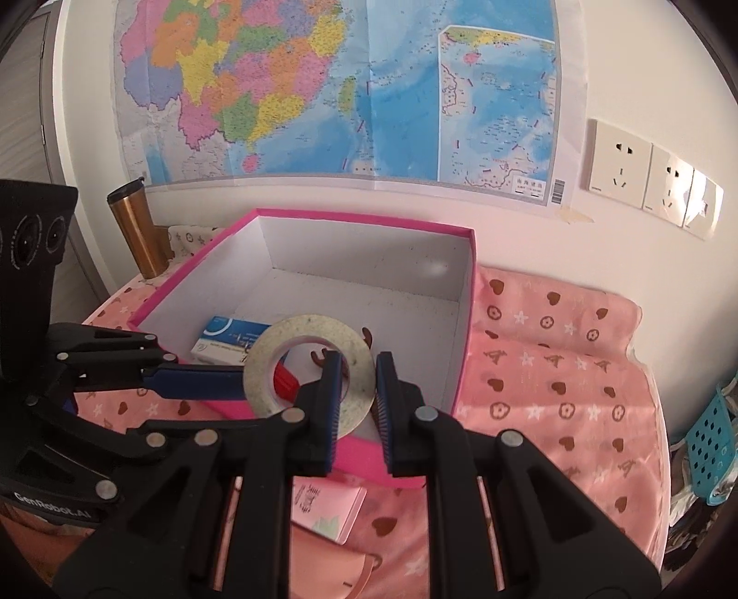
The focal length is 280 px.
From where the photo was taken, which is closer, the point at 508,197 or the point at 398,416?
the point at 398,416

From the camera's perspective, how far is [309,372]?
0.300 metres

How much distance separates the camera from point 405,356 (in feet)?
0.993

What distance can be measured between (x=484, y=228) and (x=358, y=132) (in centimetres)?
18.7

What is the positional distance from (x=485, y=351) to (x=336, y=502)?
0.224 meters

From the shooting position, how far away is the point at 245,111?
325mm

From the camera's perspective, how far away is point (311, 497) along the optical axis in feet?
0.568

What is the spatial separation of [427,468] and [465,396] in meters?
0.213

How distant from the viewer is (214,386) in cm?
13.2

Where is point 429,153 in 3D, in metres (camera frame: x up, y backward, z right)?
(0.152, -0.283, 0.078)

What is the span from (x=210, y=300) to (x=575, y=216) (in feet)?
1.480

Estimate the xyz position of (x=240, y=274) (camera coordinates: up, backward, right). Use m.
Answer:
(0.021, -0.367, -0.162)

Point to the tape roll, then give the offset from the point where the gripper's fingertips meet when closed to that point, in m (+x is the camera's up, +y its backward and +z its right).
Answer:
[263, 368], offset (0.002, 0.012, -0.043)

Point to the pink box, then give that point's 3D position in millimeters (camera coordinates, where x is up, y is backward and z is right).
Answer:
(365,221), at (81, -326, 8)

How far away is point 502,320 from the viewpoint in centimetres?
32.7

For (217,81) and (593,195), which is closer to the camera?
(593,195)

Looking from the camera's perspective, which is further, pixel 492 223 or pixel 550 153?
pixel 492 223

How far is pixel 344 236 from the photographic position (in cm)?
34.9

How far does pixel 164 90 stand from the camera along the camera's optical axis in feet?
1.113

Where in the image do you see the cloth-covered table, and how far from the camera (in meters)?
[554,368], 0.260 meters
